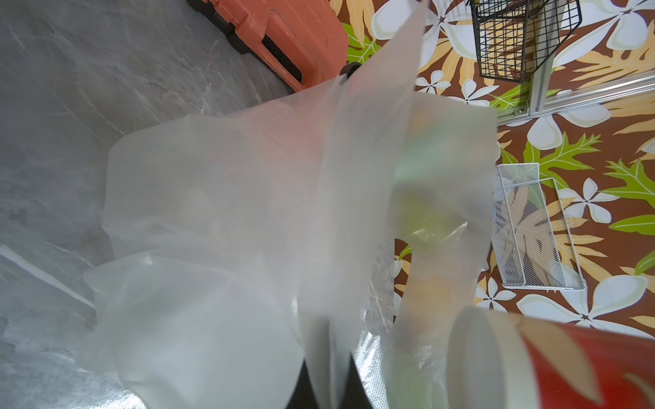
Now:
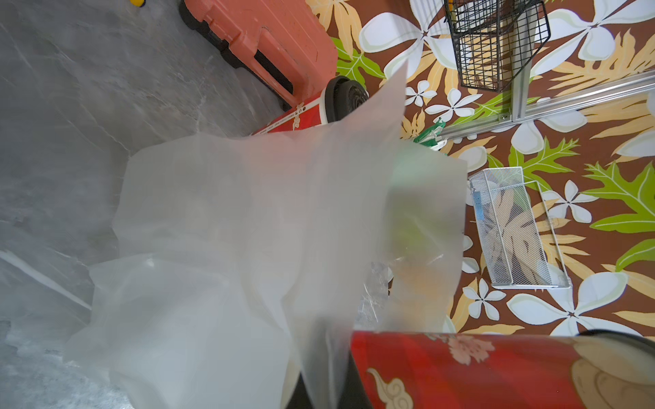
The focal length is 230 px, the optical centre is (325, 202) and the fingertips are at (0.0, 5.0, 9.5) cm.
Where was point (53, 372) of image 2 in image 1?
[53, 370]
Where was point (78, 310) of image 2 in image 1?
[79, 307]
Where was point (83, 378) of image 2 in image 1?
[84, 376]
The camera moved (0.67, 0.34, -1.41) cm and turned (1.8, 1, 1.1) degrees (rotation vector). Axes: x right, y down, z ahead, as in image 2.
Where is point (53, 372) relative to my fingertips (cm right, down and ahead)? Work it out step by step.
Same point in image 1: (53, 370)
Lens distortion: small
Without the rotation = (53, 370) rotated by (-1.8, -1, -1.1) degrees = (40, 391)
Disparity in y = 391 − 372 = 19 px
Pixels from centre = 391 − 202 = 189 px
Depth = (focal length × move down − pixels from centre × move ahead) / disparity = (230 × 0.34 − 189 × (-1.41)) / 19 = (78.2 − (-266.49)) / 19 = 344.69 / 19 = 18.1 cm
Right of the camera ≈ -21.5 cm
Down from the camera ≈ 12.6 cm
Offset = (right, down, depth) − fingertips = (-21.5, 12.6, 18.1) − (0.0, 5.0, 9.5) = (-21.5, 7.6, 8.6) cm
If I closed now, would that point be between the fingertips? no
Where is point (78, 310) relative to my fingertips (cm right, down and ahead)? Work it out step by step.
Same point in image 1: (79, 307)
Lens distortion: small
Without the rotation = (79, 307) rotated by (-1.8, -1, -1.1) degrees = (68, 323)
Disparity in y = 323 − 310 = 13 px
Pixels from centre = 323 − 202 = 121 px
Depth = (focal length × move down − pixels from centre × move ahead) / disparity = (230 × 0.34 − 121 × (-1.41)) / 13 = (78.2 − (-170.61)) / 13 = 248.81 / 13 = 19.1 cm
Right of the camera ≈ -20.6 cm
Down from the camera ≈ 8.5 cm
Offset = (right, down, depth) − fingertips = (-20.6, 8.5, 19.1) − (0.0, 5.0, 9.5) = (-20.6, 3.5, 9.6) cm
If I closed now, would that point be between the fingertips? no
